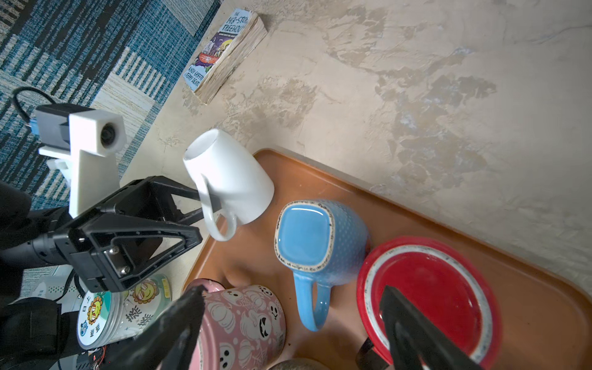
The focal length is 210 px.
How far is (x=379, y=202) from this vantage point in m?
0.24

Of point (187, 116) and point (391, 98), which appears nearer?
point (391, 98)

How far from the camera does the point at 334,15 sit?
0.37 meters

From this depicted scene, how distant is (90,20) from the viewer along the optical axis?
0.45m

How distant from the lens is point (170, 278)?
14.10 inches

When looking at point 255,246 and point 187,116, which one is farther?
point 187,116

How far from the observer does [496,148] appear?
0.21m

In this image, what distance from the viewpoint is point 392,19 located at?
1.018 feet

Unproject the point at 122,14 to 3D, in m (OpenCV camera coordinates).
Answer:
(-0.395, -0.367, 0.482)

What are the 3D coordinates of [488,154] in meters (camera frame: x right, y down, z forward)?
(0.201, -0.027, 0.213)

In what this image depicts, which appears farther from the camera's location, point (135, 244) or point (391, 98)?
point (391, 98)

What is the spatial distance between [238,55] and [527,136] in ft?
1.50

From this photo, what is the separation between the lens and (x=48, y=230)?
19.9 centimetres

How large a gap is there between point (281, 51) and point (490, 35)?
0.31 m

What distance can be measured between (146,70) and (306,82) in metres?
0.47

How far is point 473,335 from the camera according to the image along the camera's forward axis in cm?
11.9

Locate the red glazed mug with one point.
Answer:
(426, 298)

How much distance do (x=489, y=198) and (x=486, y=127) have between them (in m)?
0.07
